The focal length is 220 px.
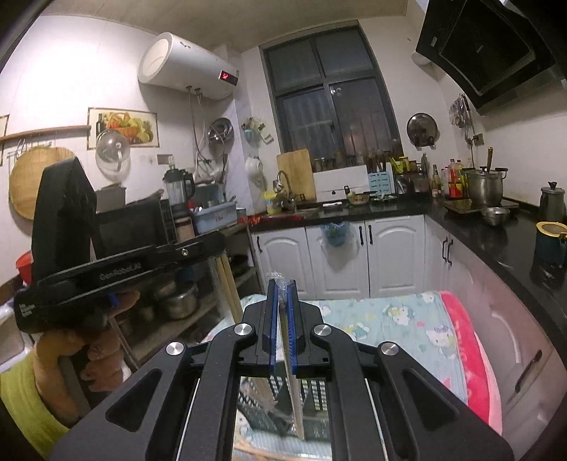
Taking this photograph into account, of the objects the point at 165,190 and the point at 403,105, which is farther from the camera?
the point at 403,105

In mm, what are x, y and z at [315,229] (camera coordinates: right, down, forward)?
(233, -22, 1471)

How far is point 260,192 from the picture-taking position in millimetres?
2055

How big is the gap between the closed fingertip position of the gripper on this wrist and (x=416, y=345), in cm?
49.5

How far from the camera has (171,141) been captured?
4.620 ft

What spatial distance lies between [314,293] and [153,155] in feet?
5.147

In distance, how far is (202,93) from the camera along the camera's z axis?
1.482 metres

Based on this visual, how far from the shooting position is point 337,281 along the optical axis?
1.521 m

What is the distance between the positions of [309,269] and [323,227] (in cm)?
33.7

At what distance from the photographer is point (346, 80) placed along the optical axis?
65.72 inches

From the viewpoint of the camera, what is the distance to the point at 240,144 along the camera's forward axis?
180.7cm

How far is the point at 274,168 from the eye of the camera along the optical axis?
205.0 cm

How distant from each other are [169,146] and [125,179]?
18.35 inches

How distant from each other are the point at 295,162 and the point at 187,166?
37.61 inches

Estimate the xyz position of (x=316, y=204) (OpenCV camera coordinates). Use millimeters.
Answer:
(315, -265, 1956)

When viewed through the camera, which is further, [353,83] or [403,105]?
[353,83]

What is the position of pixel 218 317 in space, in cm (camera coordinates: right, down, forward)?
(-40.2, 53.3, 126.6)

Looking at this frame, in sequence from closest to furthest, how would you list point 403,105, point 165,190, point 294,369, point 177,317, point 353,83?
point 294,369 < point 177,317 < point 165,190 < point 403,105 < point 353,83

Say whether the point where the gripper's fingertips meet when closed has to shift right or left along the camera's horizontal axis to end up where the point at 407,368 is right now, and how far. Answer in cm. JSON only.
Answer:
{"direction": "right", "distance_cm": 4.1}

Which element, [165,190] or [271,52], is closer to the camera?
[165,190]

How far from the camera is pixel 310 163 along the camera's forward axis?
1901 millimetres

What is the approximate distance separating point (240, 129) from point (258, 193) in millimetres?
636

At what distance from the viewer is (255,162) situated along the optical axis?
1.888 meters

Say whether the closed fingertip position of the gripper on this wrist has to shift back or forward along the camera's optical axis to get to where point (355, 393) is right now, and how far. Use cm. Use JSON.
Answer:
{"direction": "back", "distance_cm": 8.2}

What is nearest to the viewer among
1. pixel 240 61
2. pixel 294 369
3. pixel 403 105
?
pixel 294 369

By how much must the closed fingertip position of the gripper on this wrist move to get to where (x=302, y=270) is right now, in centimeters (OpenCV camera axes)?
(15.3, 23.8, 146.4)

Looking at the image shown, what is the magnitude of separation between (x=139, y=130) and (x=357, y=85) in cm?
192.9
